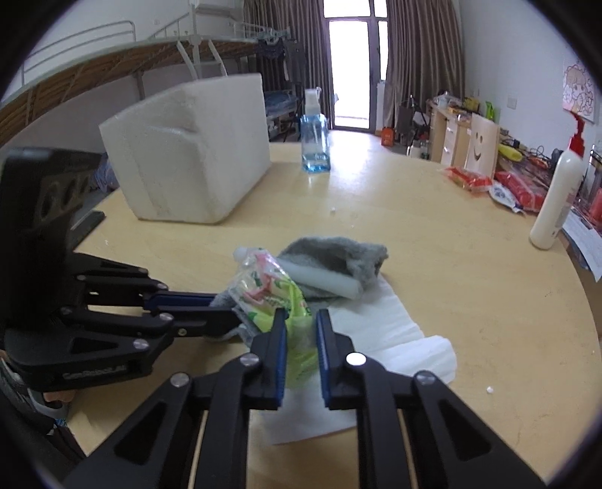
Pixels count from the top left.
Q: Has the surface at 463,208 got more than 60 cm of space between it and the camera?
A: no
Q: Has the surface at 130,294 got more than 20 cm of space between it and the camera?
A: no
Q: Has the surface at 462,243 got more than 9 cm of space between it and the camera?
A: yes
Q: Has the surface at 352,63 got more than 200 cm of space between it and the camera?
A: yes
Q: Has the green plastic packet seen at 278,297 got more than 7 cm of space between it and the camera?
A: yes
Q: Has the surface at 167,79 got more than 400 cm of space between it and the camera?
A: no
